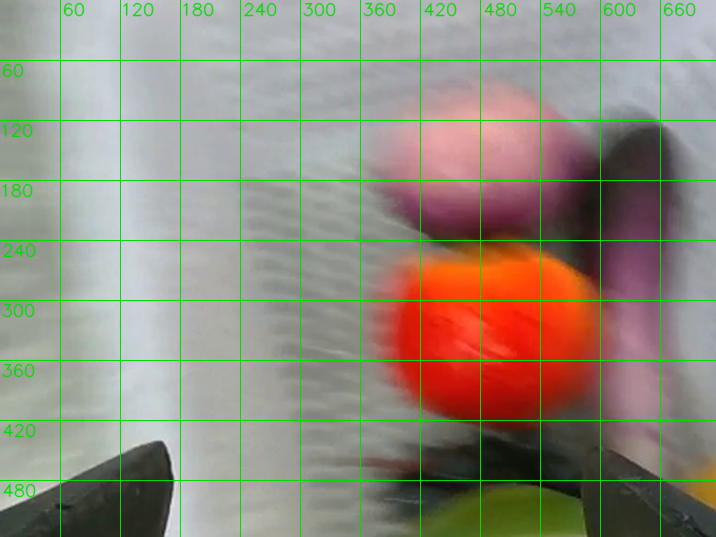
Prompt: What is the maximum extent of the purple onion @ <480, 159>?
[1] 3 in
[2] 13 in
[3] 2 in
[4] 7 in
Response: 1

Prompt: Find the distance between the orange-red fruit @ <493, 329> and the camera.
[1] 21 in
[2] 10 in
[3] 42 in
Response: 2

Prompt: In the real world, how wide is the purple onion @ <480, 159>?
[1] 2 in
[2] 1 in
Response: 1

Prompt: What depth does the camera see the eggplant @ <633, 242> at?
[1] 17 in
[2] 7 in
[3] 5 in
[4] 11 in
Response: 4

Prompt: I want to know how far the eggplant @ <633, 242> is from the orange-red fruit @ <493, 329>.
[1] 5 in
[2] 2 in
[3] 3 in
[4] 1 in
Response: 3

